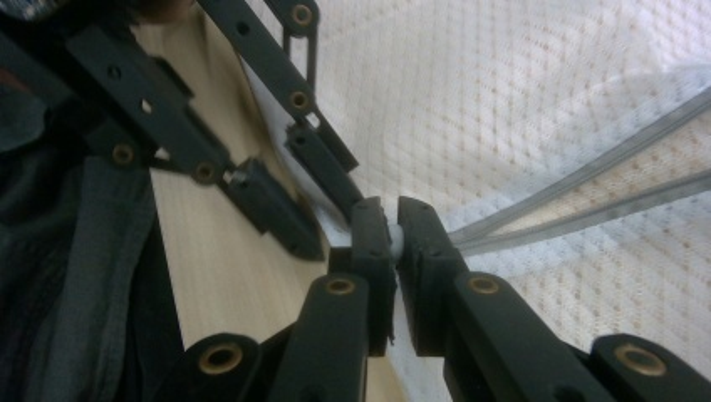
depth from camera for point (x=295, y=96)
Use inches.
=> 4.7in.
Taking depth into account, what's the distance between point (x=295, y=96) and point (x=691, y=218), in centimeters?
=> Somewhere around 14.6cm.
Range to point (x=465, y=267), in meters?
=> Depth: 0.073m.
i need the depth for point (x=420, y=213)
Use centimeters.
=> It's roughly 9.0cm from the lens.
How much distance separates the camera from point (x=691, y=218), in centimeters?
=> Looks like 13.0cm.
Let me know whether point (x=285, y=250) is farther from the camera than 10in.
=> no
